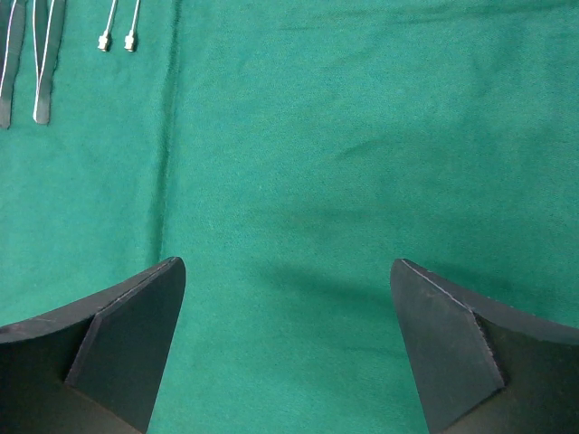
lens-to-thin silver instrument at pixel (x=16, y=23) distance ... 10.5 inches
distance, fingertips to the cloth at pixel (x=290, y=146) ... 3.4 inches
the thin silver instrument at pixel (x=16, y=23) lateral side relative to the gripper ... Left
